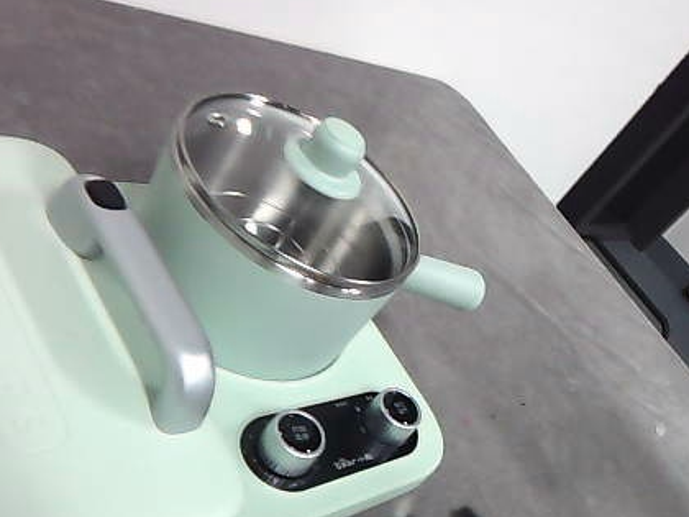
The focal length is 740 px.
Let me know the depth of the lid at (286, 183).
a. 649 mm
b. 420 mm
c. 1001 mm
b
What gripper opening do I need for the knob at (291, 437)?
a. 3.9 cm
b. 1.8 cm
a
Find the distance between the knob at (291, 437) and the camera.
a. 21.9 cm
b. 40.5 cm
b
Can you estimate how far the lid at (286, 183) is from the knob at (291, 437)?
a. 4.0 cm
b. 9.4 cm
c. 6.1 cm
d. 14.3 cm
d
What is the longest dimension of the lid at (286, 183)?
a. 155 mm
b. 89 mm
a
